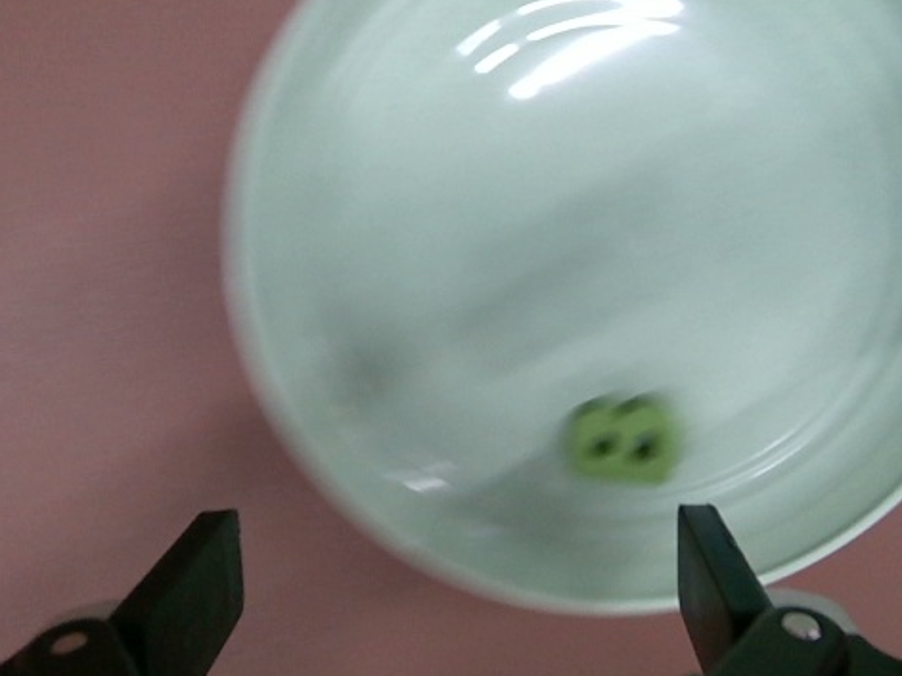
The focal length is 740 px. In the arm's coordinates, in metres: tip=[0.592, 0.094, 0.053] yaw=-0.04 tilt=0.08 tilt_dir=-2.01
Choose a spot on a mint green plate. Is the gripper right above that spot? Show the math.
Mint green plate: pixel (642, 117)
Where the gripper would land: (474, 426)
Gap right in the image ≈ 0.047 m
Gap up in the image ≈ 0.086 m
Image right, in the arm's axes = (cos(yaw), sin(yaw)) = (cos(-0.04), sin(-0.04)) = (0.999, -0.040)
Image up, in the arm's axes = (-sin(yaw), cos(yaw)) = (0.040, 0.999)
Move = gap right × image right + gap up × image up = 0.047 × (0.999, -0.040) + 0.086 × (0.040, 0.999) = (0.050, 0.084) m
Goal = tip + move = (0.592, 0.094) + (0.050, 0.084) = (0.642, 0.178) m
Distance to move = √(0.050² + 0.084²) = 0.098 m
Lined up (within 0.02 m)? 0.098 ≥ 0.02, so no
